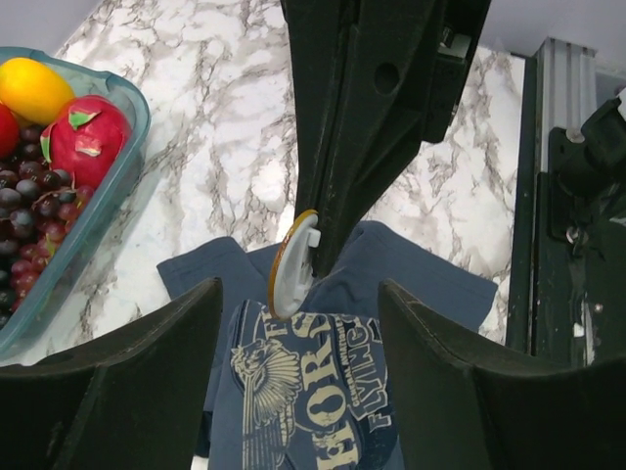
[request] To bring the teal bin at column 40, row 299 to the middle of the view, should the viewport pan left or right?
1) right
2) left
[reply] 2) left
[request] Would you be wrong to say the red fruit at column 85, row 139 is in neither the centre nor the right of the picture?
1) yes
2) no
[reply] 2) no
